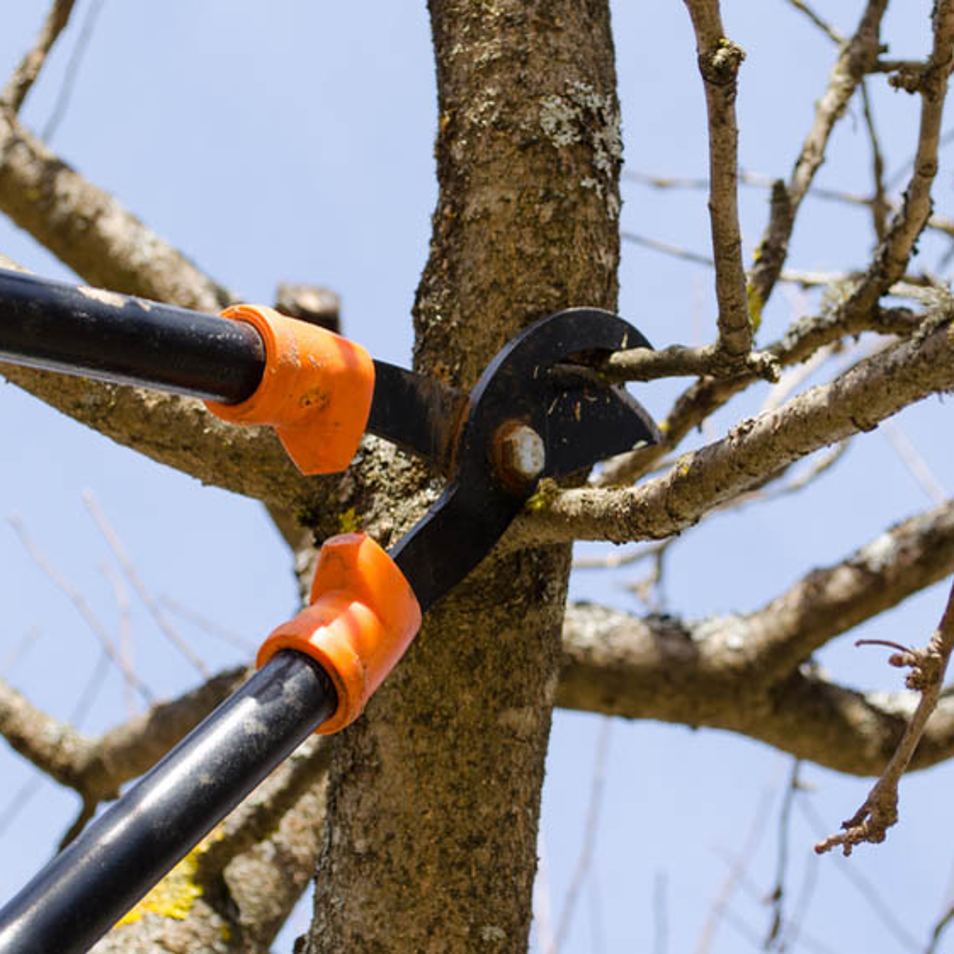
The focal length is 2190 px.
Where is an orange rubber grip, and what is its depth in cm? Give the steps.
Position in the image: (351, 623)
Endpoints: (329, 733), (368, 536)
Span in the image = sqrt((368 - 329)**2 + (733 - 536)**2) = 201 px
Real span ~ 8.3 cm
Distance from the camera = focal length * real span / span in the image = 2190 * 8.3 / 201 = 90.4 cm
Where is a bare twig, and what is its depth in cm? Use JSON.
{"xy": [941, 640], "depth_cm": 80.7}
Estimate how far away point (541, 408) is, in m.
0.995
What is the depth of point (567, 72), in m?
1.100
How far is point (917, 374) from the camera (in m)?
0.793
